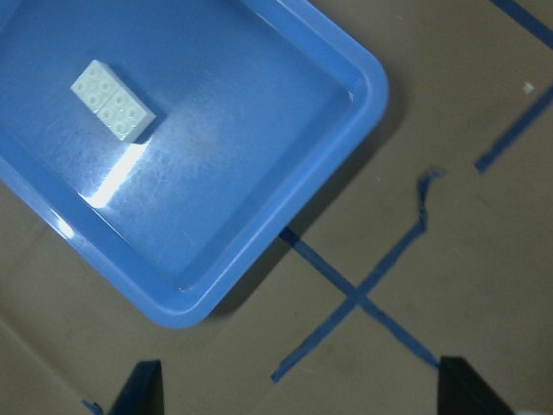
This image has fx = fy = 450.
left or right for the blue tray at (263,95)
Left!
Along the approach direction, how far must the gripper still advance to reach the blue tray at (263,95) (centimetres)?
Looks like 22 cm.
